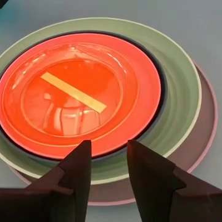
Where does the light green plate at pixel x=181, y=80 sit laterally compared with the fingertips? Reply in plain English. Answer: The off-center distance of the light green plate at pixel x=181, y=80 from the gripper centerline is 3.9 in to the right.
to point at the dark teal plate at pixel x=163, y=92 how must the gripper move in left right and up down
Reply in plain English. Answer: The planar move that aligns the end effector with the dark teal plate at pixel x=163, y=92 is 2.7 in to the right and 0.1 in up.
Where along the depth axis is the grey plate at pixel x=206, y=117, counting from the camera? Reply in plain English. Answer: The range from the camera to the grey plate at pixel x=206, y=117 is 8.9 in.
